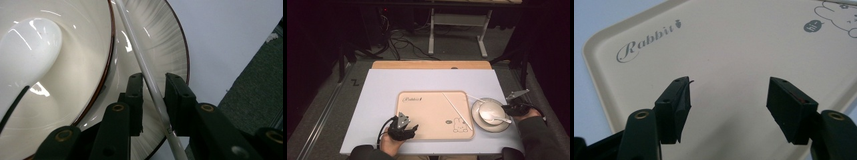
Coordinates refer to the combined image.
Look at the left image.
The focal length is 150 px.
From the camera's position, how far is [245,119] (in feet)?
2.592

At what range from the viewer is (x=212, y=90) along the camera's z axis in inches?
5.69

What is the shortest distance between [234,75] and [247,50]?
0.111ft

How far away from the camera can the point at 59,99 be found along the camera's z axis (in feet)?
0.382

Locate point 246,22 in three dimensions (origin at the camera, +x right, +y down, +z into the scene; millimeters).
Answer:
(119, -64, 162)

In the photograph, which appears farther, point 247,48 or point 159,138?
point 247,48

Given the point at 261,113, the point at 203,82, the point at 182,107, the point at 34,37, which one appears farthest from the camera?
the point at 261,113

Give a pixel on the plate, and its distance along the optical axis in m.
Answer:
(167,42), 0.124 m

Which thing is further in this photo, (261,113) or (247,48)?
(261,113)

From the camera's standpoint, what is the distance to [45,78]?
0.115 meters

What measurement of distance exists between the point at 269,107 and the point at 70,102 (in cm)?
105.6

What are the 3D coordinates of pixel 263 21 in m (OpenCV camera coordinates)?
(0.140, -0.067, 0.165)

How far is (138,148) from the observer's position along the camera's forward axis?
10.6 centimetres

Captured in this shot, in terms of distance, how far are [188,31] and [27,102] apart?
0.531 feet

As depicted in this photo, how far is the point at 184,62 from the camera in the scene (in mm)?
112

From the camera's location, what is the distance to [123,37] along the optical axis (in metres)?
0.138

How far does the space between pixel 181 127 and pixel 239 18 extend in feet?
0.511

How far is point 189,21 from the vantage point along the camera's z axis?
156 mm
